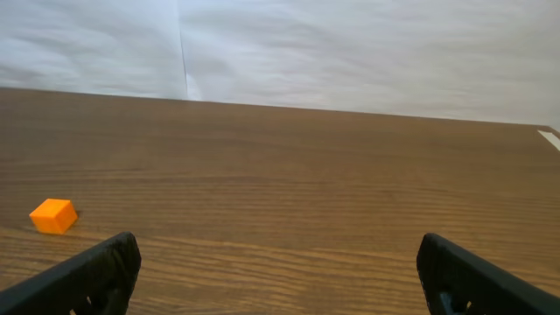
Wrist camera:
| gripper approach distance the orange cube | 16 cm |
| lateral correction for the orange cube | 24 cm to the left |
